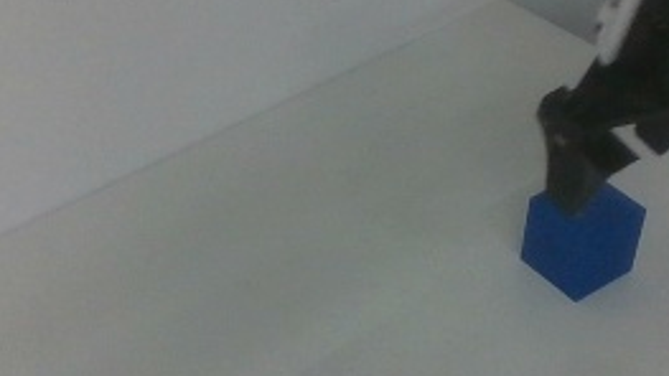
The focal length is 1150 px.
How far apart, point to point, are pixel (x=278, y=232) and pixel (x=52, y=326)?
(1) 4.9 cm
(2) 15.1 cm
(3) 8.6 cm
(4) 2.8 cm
2

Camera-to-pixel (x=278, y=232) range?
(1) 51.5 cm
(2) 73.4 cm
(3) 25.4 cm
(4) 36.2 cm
2

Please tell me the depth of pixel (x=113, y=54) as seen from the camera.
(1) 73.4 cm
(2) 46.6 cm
1

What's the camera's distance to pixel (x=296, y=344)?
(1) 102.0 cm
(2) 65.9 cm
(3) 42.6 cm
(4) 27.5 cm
2

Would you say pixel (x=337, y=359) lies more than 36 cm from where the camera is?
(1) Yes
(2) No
1

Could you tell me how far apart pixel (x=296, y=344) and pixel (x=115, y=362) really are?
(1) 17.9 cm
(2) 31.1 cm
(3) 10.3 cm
3

